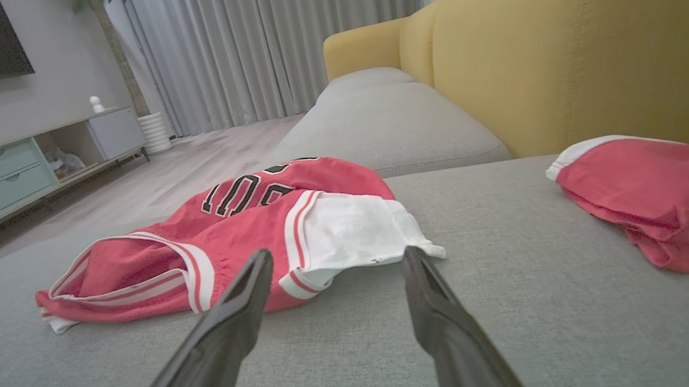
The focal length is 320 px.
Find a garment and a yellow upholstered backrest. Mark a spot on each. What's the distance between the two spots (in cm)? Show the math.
Garment: at (313, 210), depth ≈ 28.7 cm
Yellow upholstered backrest: at (582, 54), depth ≈ 47.6 cm
Difference across the image ≈ 46.9 cm
Depth difference = 47.6 - 28.7 = 18.9 cm
Straight-line distance = sqrt(difference across the image^2 + depth difference^2) = sqrt(46.9^2 + 18.9^2) = 50.6 cm
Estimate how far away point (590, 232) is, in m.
0.255
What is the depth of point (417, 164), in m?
0.602
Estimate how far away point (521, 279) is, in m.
0.226
